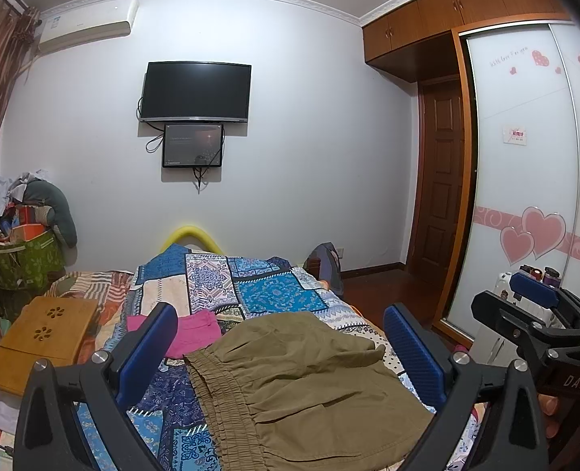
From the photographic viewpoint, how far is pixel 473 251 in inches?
47.39

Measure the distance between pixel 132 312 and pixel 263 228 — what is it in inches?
50.43

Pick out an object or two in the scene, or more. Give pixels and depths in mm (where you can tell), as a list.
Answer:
- patchwork quilt (262, 293)
- gathered elastic waistband (226, 413): 290 mm
- wooden lap desk (41, 344)
- pink garment (194, 333): 611 mm

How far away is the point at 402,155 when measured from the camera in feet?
7.364

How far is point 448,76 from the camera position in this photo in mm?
1634

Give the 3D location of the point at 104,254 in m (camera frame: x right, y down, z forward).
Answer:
(-1.331, 0.142, 1.408)

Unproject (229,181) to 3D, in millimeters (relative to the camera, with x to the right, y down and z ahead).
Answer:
(-421, -378, 1667)

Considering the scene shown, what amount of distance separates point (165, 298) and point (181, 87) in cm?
135.0

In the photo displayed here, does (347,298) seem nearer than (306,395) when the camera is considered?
No

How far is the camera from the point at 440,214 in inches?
80.51

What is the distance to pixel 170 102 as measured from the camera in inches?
51.37

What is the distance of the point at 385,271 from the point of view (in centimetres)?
248.7

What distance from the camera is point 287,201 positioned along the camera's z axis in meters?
1.876

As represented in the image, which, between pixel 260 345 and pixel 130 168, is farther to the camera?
pixel 130 168

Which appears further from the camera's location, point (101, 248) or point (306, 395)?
point (101, 248)

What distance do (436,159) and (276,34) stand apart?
183.8 centimetres

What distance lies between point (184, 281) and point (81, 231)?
1218 millimetres

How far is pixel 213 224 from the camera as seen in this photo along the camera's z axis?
66.84 inches
